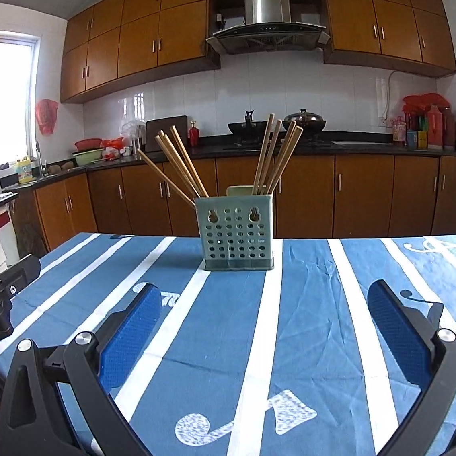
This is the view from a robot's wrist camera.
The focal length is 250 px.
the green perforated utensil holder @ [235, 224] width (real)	13 centimetres.
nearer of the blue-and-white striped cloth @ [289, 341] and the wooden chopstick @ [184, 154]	The blue-and-white striped cloth.
